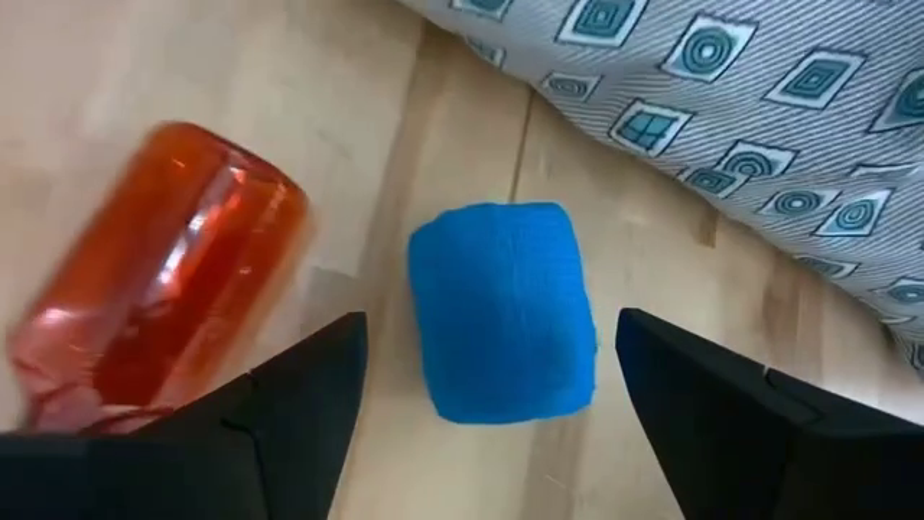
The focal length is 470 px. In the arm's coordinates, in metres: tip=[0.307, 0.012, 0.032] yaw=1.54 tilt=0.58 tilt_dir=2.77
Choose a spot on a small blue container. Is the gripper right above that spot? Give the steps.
Small blue container: at (503, 312)
Where the gripper would land: (500, 338)
Offset right in the image ≈ 0.001 m
Offset up in the image ≈ 0.006 m
Image right, in the arm's axes = (cos(yaw), sin(yaw)) = (cos(1.54), sin(1.54)) = (0.031, 1.000)
Image up, in the arm's axes = (-sin(yaw), cos(yaw)) = (-1.000, 0.031)
Move = offset right * image right + offset up * image up = 0.001 * (0.031, 1.000) + 0.006 * (-1.000, 0.031) = (-0.006, 0.001) m
Target = tip + move = (0.307, 0.012) + (-0.006, 0.001) = (0.301, 0.013) m
Distance to move = sqrt((-0.006)^2 + 0.001^2) = 0.006 m
Lined up (within 0.02 m)? 0.006 < 0.02, so yes
